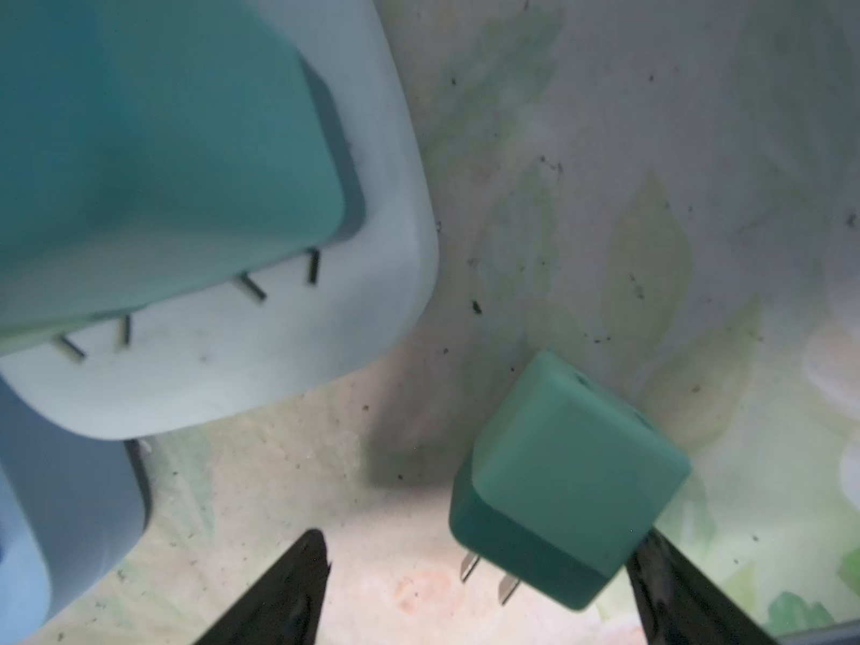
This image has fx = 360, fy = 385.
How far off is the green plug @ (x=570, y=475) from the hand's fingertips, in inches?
1.3 inches.
